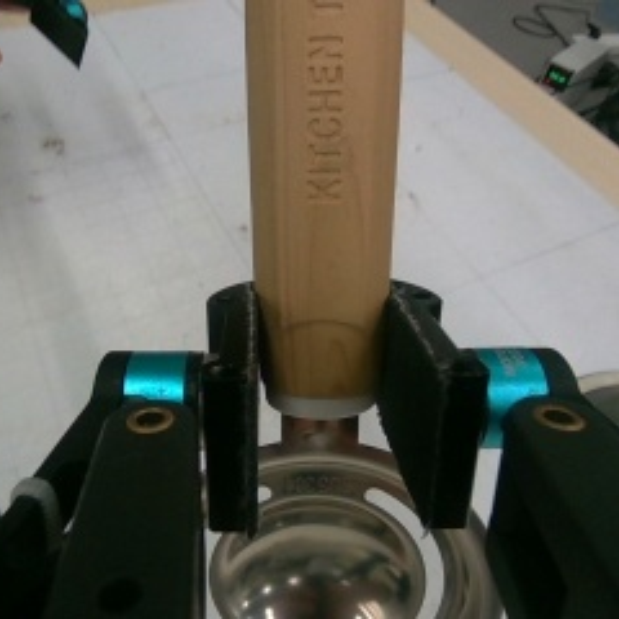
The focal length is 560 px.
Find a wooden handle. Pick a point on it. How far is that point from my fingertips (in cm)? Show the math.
Where the fingertips would meet: pixel (304, 341), depth ≈ 11.2 cm
Wooden handle: pixel (323, 45), depth ≈ 8.2 cm
Forward = object depth - fingertip depth = 8.2 - 11.2 = -3.0 cm
Right of the fingertips ≈ 0.0 cm
Down from the fingertips ≈ -4.5 cm
Distance = √(forward² + right² + down²) = √((-3.0)² + 0.0² + (-4.5)²) = 5.4 cm
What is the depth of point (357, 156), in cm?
8.6
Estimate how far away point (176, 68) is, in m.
0.463
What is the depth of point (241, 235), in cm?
35.2
